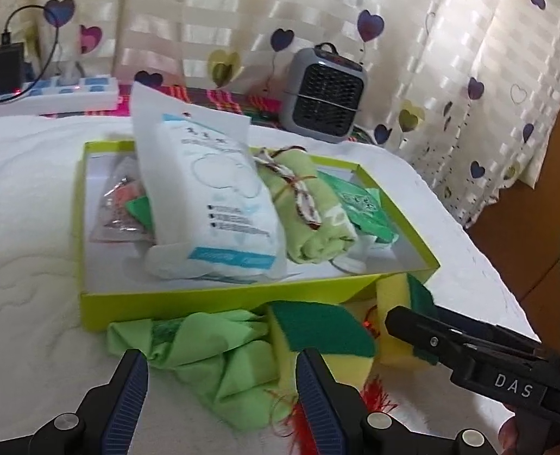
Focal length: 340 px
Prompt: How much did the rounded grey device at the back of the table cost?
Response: The photo doesn't show a price, so I can't tell what it cost.

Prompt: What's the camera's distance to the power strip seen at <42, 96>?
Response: roughly 31.7 centimetres

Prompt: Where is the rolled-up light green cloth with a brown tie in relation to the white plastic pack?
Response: It is next to the white pack, on its right, inside the open box.

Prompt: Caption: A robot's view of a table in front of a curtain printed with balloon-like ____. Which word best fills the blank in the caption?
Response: Hearts

